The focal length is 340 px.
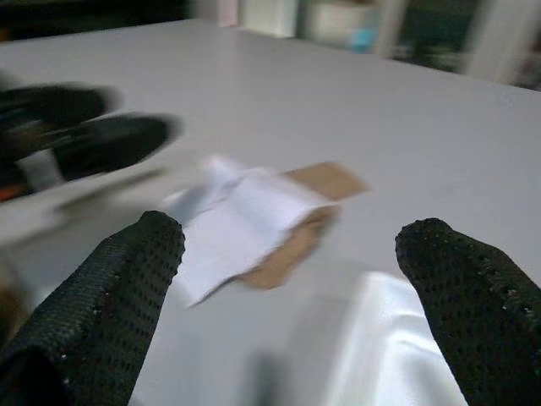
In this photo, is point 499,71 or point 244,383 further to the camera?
point 499,71

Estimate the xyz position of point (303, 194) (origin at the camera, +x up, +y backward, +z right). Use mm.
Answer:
(5, -258, 26)

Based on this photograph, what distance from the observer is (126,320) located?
0.069m

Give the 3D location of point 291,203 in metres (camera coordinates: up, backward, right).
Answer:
(-0.002, -0.243, 0.016)

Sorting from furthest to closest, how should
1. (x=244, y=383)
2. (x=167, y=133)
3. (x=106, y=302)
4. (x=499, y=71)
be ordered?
(x=499, y=71), (x=167, y=133), (x=244, y=383), (x=106, y=302)

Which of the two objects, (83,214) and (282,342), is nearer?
(282,342)

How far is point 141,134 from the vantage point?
20.2 cm

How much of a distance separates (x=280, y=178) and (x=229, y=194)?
41mm

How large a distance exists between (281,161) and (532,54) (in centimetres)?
89.6

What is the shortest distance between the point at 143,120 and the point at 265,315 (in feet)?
0.445

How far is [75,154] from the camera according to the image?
7.20 inches

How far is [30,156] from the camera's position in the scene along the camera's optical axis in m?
0.167

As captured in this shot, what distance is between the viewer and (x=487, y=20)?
0.861 metres

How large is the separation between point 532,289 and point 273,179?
0.204 metres

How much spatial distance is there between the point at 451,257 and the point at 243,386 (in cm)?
12.3

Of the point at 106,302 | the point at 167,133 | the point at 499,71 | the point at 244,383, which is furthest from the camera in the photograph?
the point at 499,71

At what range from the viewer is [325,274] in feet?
0.716

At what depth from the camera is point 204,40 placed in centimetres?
81.7

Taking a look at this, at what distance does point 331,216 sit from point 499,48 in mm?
905

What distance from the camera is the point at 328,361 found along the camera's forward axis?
0.169m

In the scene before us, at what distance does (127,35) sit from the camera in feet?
2.717

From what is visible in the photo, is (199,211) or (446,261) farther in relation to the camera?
(199,211)

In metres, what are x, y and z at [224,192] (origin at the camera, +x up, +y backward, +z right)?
(0.006, -0.258, -0.033)
